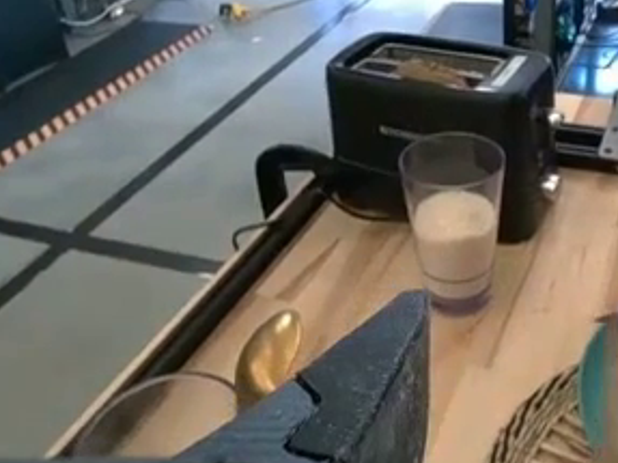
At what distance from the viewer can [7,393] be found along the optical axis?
1876mm

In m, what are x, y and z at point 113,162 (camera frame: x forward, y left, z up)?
(2.778, 0.697, 0.259)

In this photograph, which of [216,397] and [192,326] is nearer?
[216,397]

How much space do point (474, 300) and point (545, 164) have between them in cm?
17.2

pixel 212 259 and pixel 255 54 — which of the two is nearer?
pixel 212 259

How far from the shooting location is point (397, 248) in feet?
2.346

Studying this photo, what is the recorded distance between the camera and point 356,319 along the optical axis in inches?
25.25

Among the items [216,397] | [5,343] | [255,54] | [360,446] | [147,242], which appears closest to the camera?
[360,446]

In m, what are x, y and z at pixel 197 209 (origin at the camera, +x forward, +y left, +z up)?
(2.430, 0.349, 0.074)

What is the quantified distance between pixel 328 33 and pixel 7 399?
239.2 cm

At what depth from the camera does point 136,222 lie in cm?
242.0

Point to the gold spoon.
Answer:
(268, 352)

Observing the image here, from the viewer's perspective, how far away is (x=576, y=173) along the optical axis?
2.539 ft

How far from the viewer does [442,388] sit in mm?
560

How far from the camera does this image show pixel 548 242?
681mm

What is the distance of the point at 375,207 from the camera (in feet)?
2.504

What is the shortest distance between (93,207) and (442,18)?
1887 millimetres

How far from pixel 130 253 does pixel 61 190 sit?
53.3cm
